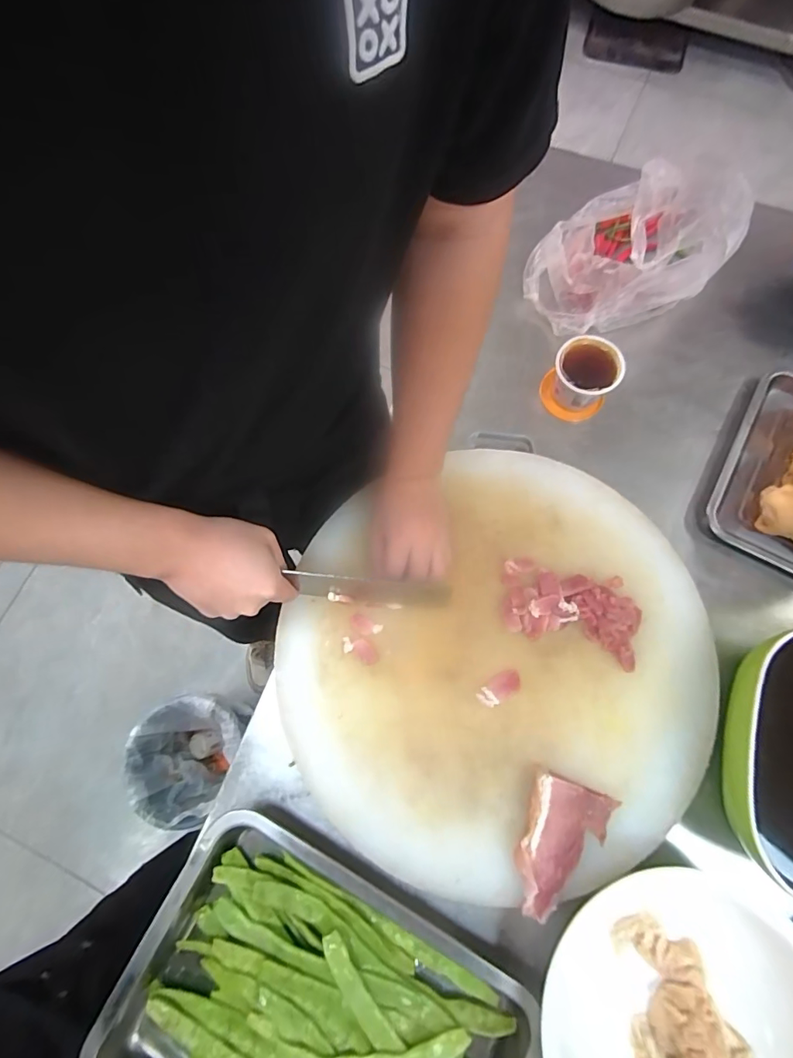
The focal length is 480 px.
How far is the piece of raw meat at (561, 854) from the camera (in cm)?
45.3
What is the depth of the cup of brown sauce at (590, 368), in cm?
61.2
